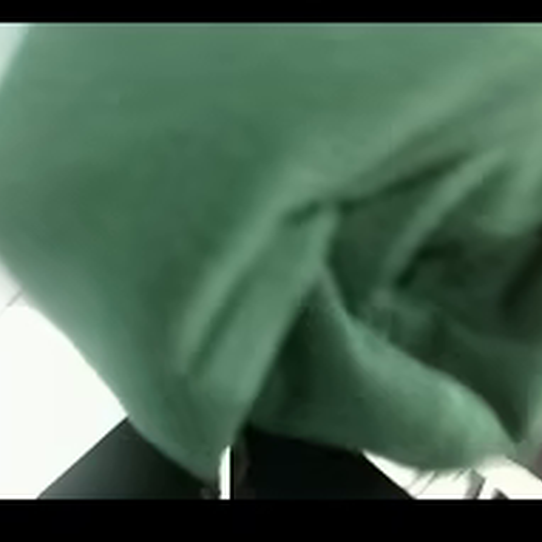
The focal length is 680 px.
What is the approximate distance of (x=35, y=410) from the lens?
169 millimetres

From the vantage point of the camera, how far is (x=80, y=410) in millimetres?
181

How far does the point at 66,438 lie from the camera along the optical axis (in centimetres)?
18.0

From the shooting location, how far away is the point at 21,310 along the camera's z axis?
15.3 cm

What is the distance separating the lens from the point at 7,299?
149 mm

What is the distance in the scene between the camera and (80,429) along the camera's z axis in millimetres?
183

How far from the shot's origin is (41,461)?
0.579ft

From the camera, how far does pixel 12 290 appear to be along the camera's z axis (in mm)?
149
